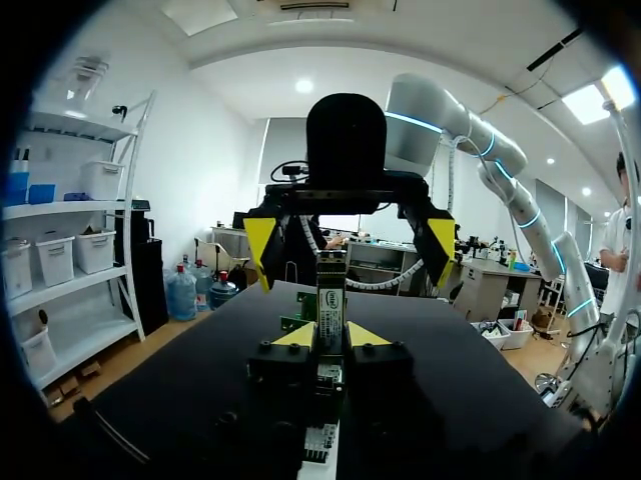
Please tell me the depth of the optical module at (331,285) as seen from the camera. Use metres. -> The optical module at (331,285) sits 0.107 metres from the camera.
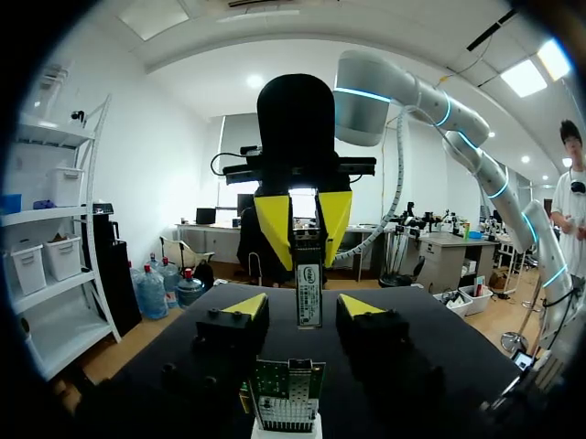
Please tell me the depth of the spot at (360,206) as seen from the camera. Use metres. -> The spot at (360,206) sits 2.850 metres from the camera.
